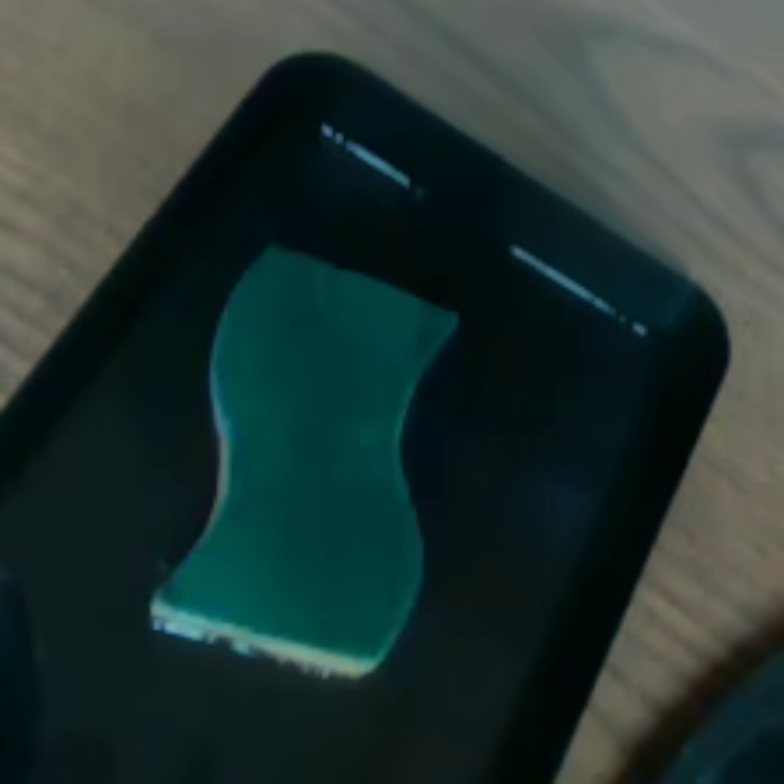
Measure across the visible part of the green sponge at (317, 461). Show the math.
Real size ≈ 11.8 cm
Opposite edges: (271, 657), (361, 276)
Size in pixels = sqrt((361 - 271)^2 + (657 - 276)^2) = 391 px
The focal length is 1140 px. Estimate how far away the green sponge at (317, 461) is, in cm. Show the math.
Distance from the camera = focal length * real size / size in pixels = 1140 * 11.8 / 391 = 34.4 cm
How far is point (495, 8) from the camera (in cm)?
47.3
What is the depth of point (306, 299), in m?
0.362
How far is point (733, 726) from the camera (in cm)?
37.4
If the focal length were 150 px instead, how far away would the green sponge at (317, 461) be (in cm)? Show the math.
Distance from the camera = focal length * real size / size in pixels = 150 * 11.8 / 391 = 4.5 cm
